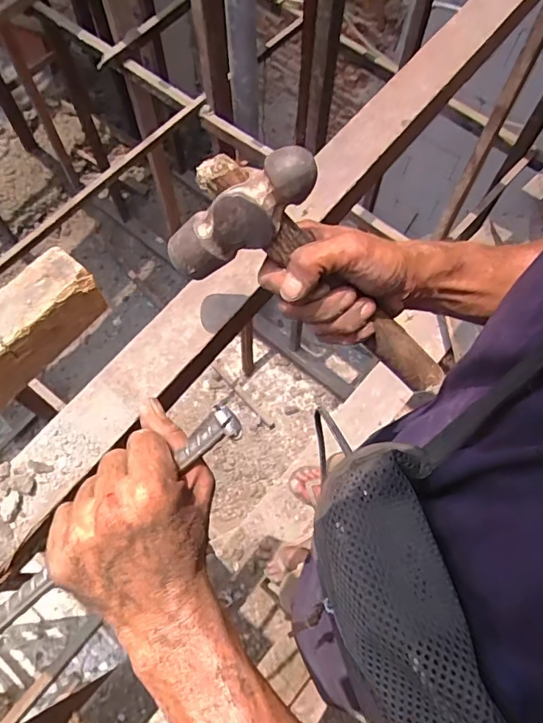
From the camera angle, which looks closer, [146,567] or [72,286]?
[146,567]

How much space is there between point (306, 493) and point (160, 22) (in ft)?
7.331

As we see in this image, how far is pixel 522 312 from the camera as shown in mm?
279

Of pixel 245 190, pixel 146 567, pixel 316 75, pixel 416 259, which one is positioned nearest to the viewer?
pixel 146 567

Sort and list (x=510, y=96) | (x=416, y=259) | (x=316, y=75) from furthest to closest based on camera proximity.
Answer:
1. (x=316, y=75)
2. (x=510, y=96)
3. (x=416, y=259)

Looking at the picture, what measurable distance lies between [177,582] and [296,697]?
3.785 feet

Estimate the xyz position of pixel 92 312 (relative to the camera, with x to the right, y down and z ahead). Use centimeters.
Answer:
(-16.9, -4.7, 46.6)

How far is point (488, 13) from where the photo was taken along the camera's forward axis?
1.844 feet

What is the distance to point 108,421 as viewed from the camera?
390 mm

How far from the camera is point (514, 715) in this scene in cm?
21.1

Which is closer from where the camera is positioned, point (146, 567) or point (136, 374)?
point (146, 567)

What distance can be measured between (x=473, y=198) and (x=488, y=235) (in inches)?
12.73

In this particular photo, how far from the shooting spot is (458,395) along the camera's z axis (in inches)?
14.52

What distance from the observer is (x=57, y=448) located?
0.378 m

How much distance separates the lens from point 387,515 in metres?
0.264

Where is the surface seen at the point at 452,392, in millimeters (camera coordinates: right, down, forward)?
(142, 24, 388)

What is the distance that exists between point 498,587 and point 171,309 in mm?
312

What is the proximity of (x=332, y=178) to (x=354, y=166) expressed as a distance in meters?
0.028

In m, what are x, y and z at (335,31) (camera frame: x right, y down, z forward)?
(0.209, -1.075, 1.616)

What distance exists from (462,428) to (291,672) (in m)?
1.175

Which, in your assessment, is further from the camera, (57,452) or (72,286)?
(72,286)

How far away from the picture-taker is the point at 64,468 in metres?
0.374

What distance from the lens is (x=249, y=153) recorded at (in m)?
2.285
